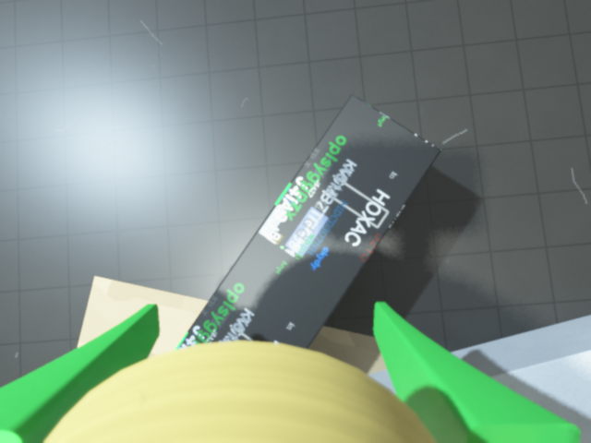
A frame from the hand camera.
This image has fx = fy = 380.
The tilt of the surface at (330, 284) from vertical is 90°.
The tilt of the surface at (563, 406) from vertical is 90°.
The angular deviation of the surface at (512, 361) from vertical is 0°.
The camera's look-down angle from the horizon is 84°.
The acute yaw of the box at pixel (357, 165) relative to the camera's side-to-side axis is 55°.
